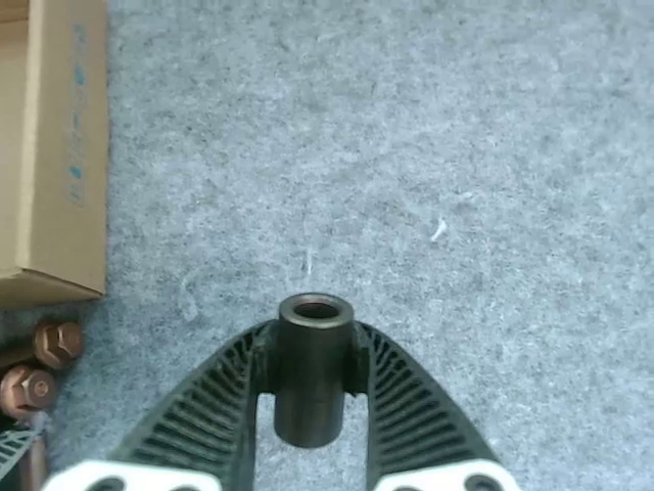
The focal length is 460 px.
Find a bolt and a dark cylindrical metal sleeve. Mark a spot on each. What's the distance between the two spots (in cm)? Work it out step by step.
Bolt: at (28, 389), depth: about 17.0 cm
Dark cylindrical metal sleeve: at (314, 335), depth: about 10.9 cm
Gap in the image plane: about 11.3 cm
Depth gap = 17.0 - 10.9 = 6.1 cm
Total distance = sqrt(gap in the image plane^2 + depth gap^2) = sqrt(11.3^2 + 6.1^2) = 12.8 cm
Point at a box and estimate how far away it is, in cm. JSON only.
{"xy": [53, 40], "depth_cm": 18.2}
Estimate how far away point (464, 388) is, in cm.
18.7
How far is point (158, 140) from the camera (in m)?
0.220
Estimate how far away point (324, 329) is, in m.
0.109
